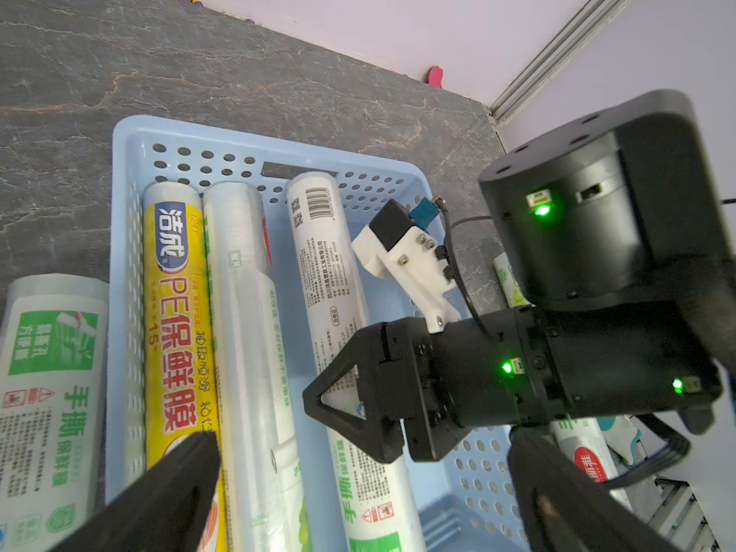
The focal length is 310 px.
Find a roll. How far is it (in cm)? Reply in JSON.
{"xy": [267, 510], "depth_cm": 18.3}
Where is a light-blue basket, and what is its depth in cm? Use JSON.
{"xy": [462, 487], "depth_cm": 27.8}
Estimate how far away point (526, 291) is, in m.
0.125
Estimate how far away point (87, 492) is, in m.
0.159
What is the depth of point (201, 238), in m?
0.237
